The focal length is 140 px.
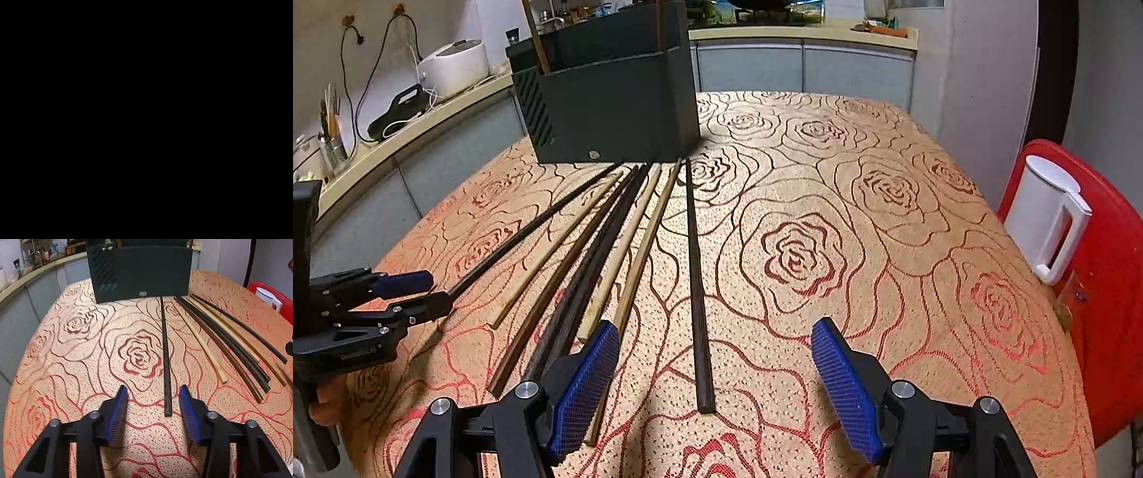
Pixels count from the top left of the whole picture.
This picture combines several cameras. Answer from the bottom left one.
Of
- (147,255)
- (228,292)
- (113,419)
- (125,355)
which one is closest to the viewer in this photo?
(113,419)

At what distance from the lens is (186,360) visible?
0.158 metres

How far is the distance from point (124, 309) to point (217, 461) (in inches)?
10.02

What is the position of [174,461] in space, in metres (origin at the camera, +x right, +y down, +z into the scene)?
(0.022, 0.082, 0.087)

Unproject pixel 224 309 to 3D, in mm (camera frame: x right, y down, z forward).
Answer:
(165, -103, 247)

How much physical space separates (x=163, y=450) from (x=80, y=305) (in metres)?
0.313

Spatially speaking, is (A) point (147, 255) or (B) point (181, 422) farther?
(A) point (147, 255)

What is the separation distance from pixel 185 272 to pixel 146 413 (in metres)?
0.271

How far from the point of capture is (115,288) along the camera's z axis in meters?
0.252

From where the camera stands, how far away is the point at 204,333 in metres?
0.192

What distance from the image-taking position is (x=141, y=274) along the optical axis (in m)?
0.237

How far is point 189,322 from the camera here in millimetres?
208

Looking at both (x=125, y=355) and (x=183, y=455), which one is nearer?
(x=183, y=455)

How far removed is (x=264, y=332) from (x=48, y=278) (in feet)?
3.869

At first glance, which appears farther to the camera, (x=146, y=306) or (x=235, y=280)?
(x=235, y=280)

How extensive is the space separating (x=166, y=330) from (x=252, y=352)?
13.5 cm

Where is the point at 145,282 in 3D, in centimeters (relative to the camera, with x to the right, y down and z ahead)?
(-0.5, -15.3, 25.1)

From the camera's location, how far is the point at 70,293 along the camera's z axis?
346mm

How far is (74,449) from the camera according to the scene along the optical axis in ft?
0.302

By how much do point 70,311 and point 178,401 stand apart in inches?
10.95

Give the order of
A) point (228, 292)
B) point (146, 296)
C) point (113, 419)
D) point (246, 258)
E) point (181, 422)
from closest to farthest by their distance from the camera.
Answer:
point (113, 419) < point (181, 422) < point (146, 296) < point (228, 292) < point (246, 258)

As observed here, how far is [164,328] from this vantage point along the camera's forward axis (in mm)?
201

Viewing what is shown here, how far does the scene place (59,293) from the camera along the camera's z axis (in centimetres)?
89.3
